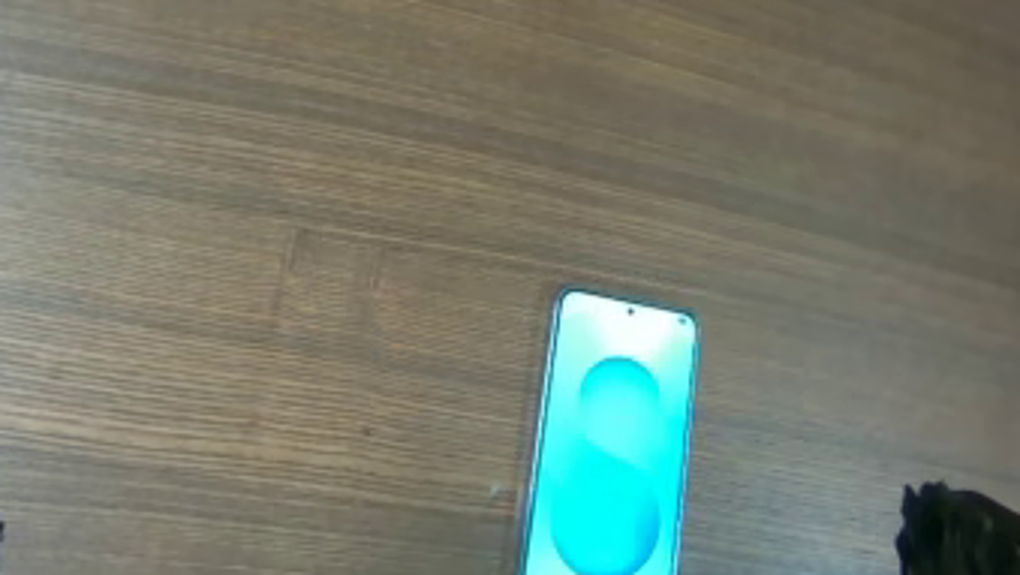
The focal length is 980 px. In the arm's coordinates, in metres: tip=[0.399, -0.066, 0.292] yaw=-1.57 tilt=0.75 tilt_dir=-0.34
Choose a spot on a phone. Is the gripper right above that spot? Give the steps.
Phone: at (624, 347)
Spot straight below the gripper: (228, 455)
Offset right in the image ~ 0.168 m
Offset up in the image ~ 0.047 m
Image right, in the arm's axes = (cos(yaw), sin(yaw)) = (cos(-1.57), sin(-1.57)) = (0.001, -1.000)
Image up, in the arm's axes = (-sin(yaw), cos(yaw)) = (1.000, 0.001)
Move = offset right * image right + offset up * image up = 0.168 * (0.001, -1.000) + 0.047 * (1.000, 0.001) = (0.047, -0.168) m
Target = tip + move = (0.399, -0.066) + (0.047, -0.168) = (0.446, -0.234) m
Distance to move = sqrt(0.047**2 + (-0.168)**2) = 0.174 m
Lined up (within 0.02 m)? 0.174 >= 0.02, so no
